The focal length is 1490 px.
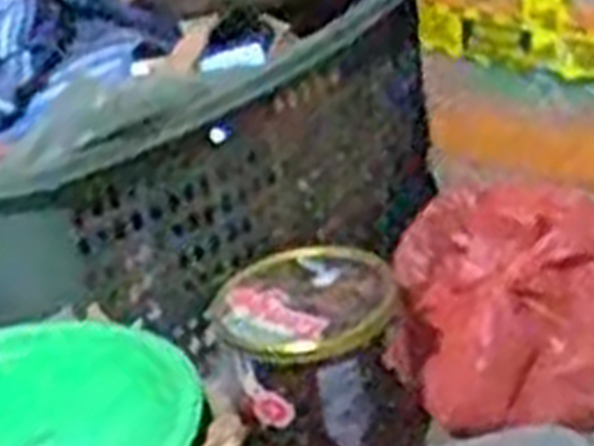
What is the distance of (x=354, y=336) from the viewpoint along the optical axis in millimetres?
1172

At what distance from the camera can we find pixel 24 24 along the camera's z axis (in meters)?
1.320

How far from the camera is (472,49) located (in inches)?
48.82

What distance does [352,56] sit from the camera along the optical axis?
1.252 meters

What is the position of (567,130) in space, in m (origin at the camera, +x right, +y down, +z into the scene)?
(0.224, -0.077, 1.228)

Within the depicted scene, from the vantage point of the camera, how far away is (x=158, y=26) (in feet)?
4.351

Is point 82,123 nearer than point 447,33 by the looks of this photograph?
Yes

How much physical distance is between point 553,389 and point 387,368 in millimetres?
146

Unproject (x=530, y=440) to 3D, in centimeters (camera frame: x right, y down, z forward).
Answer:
(18.3, 17.1, 116.3)

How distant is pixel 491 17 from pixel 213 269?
305 mm

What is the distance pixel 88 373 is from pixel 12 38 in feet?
1.206

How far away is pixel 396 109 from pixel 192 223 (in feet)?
0.690

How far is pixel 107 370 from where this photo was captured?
1.074m

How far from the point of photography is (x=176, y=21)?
4.341 ft

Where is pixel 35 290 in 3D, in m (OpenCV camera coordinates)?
(-0.198, 0.051, 1.169)

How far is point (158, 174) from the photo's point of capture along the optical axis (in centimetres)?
119.2

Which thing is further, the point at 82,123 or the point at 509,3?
the point at 509,3

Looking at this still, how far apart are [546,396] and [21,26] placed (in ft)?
1.802

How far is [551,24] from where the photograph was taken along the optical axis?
1.190 meters

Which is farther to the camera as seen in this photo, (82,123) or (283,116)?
(283,116)

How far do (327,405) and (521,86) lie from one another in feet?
1.020
